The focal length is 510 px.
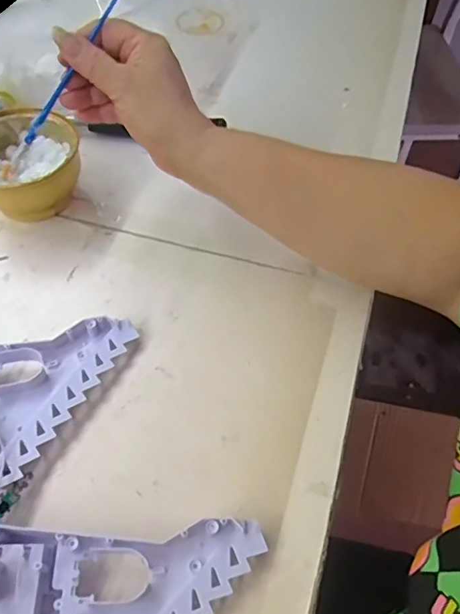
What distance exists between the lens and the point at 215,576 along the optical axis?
0.901 ft

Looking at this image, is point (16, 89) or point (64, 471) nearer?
point (64, 471)

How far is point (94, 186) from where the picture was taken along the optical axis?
469 mm

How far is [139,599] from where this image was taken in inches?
10.55

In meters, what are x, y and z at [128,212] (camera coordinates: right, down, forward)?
(-0.089, -0.082, 0.447)

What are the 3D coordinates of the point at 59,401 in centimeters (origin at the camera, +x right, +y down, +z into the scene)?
(-11.4, 6.3, 33.3)

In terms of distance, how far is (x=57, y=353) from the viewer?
35.4 cm

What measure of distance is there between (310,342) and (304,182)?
0.116m

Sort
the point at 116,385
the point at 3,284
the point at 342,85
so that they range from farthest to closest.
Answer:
the point at 342,85 → the point at 3,284 → the point at 116,385

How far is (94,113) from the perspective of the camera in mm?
390

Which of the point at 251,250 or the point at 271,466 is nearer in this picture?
the point at 271,466

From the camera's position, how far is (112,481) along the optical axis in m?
0.315

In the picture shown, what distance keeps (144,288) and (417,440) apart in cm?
55.3

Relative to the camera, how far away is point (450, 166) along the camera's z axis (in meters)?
1.096

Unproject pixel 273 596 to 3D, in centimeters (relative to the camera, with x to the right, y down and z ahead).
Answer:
(2.4, 16.3, 27.8)

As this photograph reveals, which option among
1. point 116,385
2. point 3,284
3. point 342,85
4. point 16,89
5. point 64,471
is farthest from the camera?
point 342,85

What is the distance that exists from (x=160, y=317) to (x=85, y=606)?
197mm

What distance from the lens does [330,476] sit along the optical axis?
0.321 meters

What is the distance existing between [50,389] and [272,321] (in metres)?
0.168

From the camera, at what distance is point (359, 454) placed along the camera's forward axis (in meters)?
0.782

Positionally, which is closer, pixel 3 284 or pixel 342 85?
pixel 3 284

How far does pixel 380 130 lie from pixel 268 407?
1.075 ft

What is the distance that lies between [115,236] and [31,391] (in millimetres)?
155
